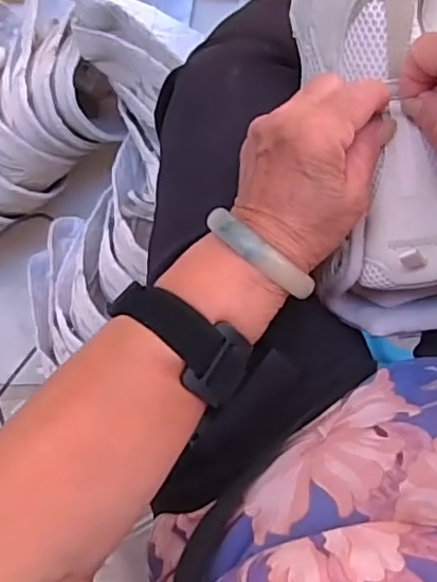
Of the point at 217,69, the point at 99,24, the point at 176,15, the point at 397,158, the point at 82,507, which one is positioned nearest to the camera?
the point at 82,507

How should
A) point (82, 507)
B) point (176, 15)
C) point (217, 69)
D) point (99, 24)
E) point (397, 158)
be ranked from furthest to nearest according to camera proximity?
point (176, 15) > point (99, 24) > point (217, 69) > point (397, 158) > point (82, 507)

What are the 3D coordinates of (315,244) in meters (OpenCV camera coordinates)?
(0.050, -0.023, 0.296)

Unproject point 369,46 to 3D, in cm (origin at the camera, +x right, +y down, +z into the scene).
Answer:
(8.5, -13.5, 32.4)

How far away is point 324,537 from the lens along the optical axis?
0.815 ft

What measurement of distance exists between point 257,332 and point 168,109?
174mm

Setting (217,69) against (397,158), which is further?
(217,69)

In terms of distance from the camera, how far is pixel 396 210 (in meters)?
0.323

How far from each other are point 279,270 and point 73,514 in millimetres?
141

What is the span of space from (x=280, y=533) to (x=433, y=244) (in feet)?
0.561

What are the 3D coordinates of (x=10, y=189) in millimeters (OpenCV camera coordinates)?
(-230, -114, 712)

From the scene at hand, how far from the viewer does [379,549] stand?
0.229 meters

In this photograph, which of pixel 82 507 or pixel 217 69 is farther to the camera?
pixel 217 69

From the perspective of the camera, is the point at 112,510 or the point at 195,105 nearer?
the point at 112,510

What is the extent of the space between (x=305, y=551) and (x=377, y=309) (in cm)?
18.3

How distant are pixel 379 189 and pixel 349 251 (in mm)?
38

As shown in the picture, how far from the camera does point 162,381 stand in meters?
0.275

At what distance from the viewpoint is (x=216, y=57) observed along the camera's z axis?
371mm

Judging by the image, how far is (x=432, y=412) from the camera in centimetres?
32.7

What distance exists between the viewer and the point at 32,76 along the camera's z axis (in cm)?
66.2

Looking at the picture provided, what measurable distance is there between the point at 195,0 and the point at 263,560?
67.1 cm

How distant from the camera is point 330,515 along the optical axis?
28.8 cm

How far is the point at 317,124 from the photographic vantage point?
0.278m
